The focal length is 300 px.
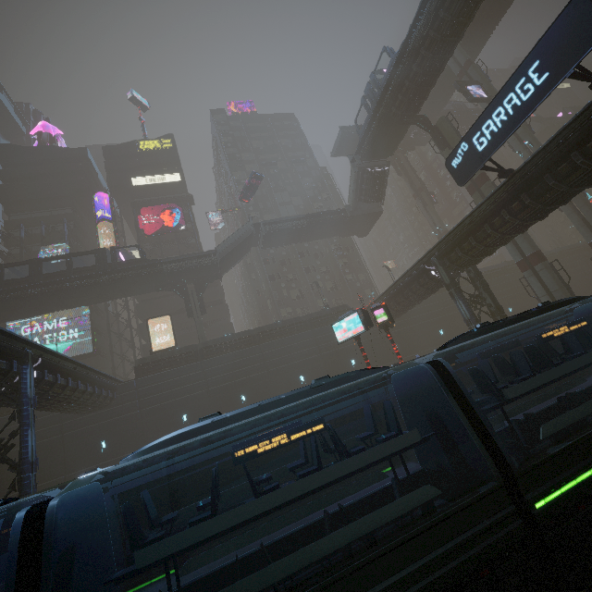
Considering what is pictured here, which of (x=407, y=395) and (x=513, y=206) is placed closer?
(x=407, y=395)

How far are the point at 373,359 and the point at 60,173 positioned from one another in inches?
2182

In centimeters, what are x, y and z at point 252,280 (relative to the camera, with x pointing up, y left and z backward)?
(256, 738, -4972)

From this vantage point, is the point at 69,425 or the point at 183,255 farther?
the point at 183,255

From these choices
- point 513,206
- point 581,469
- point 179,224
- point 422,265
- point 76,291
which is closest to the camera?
point 581,469

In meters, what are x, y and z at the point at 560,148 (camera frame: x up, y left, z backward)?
(6.97, -12.48, -13.98)

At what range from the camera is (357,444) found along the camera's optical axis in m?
8.06

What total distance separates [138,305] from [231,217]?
2655cm

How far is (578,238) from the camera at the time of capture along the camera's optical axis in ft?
223

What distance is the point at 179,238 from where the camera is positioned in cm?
4781

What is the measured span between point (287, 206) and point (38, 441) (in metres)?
43.8

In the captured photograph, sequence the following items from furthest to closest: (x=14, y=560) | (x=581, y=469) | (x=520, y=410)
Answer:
(x=520, y=410), (x=581, y=469), (x=14, y=560)

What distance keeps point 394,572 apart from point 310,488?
73.9 inches

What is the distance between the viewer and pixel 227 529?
5.36 metres

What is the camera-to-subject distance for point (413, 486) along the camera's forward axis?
6574 millimetres

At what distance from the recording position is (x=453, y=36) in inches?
969

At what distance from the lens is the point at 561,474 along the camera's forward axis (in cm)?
631

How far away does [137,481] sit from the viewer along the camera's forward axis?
963 inches

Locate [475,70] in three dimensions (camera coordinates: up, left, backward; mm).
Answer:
(28178, -22508, -37031)

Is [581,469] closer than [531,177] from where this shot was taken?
Yes

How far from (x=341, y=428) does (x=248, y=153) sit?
187ft

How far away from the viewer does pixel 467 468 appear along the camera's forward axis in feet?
21.9

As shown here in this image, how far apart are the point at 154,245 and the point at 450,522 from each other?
4957 cm
